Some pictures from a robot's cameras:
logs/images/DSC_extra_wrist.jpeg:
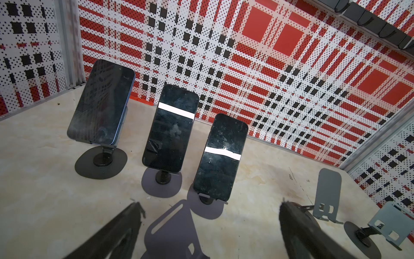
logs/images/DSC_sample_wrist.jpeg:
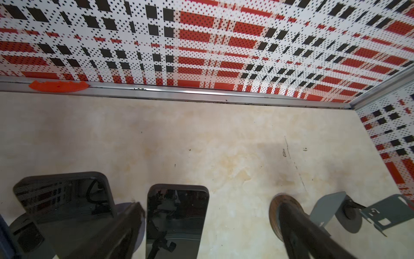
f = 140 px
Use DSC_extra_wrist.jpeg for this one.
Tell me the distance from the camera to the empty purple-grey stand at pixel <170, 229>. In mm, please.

The camera is 161 mm from the empty purple-grey stand at pixel <170, 229>.

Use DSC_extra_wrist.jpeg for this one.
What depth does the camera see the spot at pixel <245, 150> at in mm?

About 520 mm from the camera.

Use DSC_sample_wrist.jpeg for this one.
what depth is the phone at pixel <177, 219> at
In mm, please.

Around 179 mm.

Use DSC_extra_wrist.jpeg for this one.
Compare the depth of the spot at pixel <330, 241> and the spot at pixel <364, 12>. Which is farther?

The spot at pixel <364, 12>, I'd say.

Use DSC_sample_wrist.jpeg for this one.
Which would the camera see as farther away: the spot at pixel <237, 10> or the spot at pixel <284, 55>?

the spot at pixel <284, 55>

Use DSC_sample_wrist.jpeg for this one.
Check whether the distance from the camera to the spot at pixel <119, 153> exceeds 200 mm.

Yes

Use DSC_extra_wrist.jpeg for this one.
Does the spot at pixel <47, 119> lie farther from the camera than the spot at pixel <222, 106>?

No

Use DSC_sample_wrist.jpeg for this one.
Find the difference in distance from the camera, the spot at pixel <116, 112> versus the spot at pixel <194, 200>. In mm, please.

Something like 177 mm.

